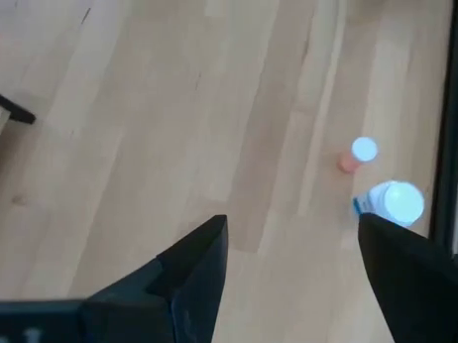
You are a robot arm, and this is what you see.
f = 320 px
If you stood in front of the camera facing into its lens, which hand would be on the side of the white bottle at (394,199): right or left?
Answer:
left
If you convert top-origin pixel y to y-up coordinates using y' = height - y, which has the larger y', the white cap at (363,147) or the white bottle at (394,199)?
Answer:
the white cap
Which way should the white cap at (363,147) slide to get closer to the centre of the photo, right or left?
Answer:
left
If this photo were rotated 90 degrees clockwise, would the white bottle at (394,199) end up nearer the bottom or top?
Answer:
bottom
